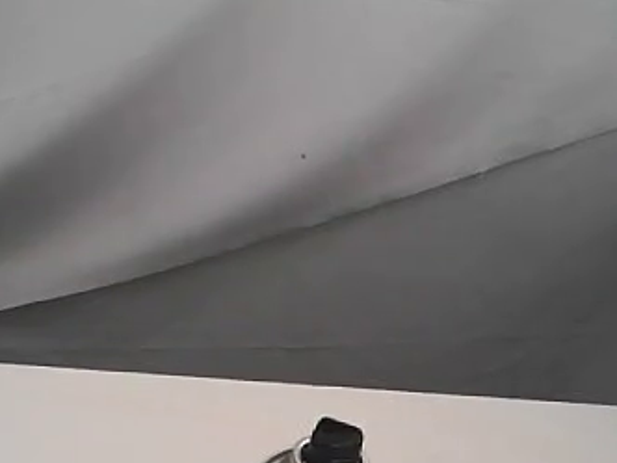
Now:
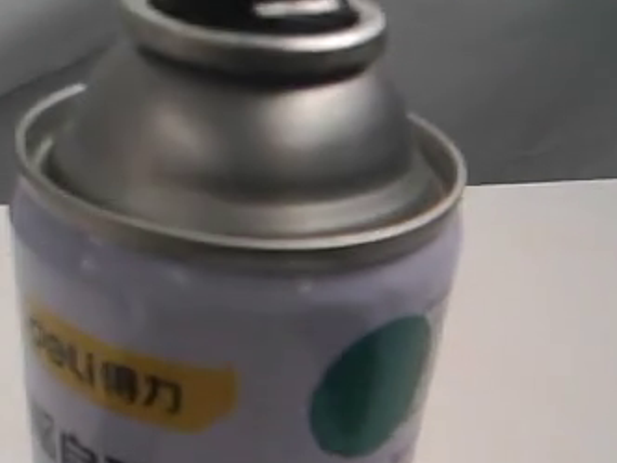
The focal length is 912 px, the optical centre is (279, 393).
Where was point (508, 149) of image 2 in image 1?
[554, 331]
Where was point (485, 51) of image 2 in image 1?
[543, 263]
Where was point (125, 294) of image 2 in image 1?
out of view
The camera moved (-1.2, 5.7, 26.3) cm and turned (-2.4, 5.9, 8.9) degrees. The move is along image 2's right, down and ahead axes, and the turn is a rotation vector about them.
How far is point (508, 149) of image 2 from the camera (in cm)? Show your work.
In image 1: (554, 331)
Lens distortion: small
With the camera's turn undone = (554, 331) rotated by (2.4, -5.9, -8.9) degrees = (440, 261)
Shift in y = 261 - 149 = 112 px
Pixels from centre = 261 - 393 = -132 px
Depth = (focal length * move down - pixels from centre * move ahead) / shift = (912 * 5.7 - (-132) * 26.3) / 112 = (5198.4 - (-3471.6)) / 112 = 8670 / 112 = 77.4 cm
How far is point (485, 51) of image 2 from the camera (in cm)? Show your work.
In image 1: (543, 263)
Lens distortion: small
With the camera's turn undone = (543, 263) rotated by (2.4, -5.9, -8.9) degrees = (420, 196)
Shift in y = 196 - 51 = 145 px
Pixels from centre = 196 - 393 = -197 px
Depth = (focal length * move down - pixels from centre * move ahead) / shift = (912 * 5.7 - (-197) * 26.3) / 145 = (5198.4 - (-5181.1)) / 145 = 10379.5 / 145 = 71.6 cm
